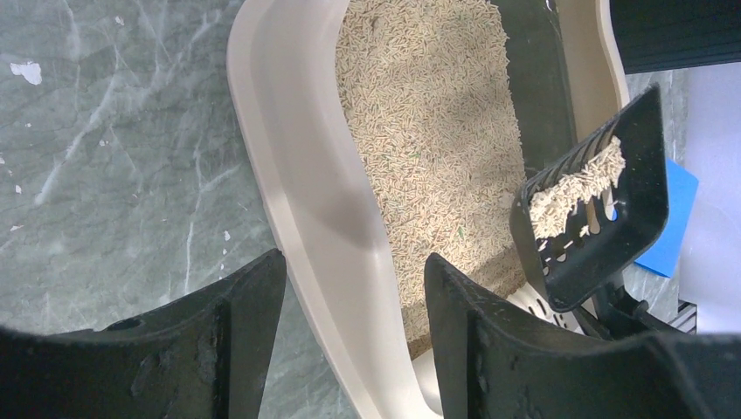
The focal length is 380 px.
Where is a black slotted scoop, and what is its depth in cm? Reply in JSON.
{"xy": [572, 264], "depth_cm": 24.7}
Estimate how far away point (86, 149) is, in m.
0.212
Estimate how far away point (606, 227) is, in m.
0.250
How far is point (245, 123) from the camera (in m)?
0.215
